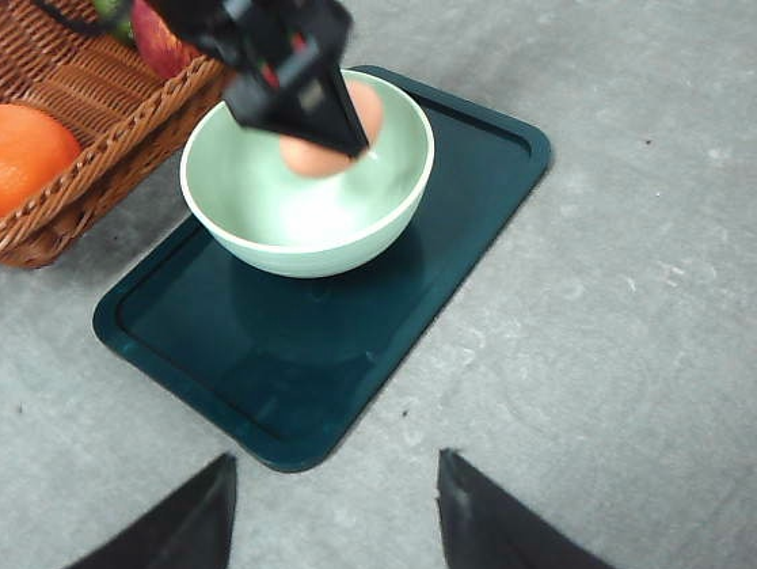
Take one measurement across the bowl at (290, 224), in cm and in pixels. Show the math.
Real size ≈ 12.7 cm
Edges: (192, 210), (433, 149)
Size in pixels = √((433 - 192)² + (210 - 149)²) = 249 px
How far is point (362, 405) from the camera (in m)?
0.31
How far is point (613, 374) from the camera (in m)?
0.31
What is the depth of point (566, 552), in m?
0.09
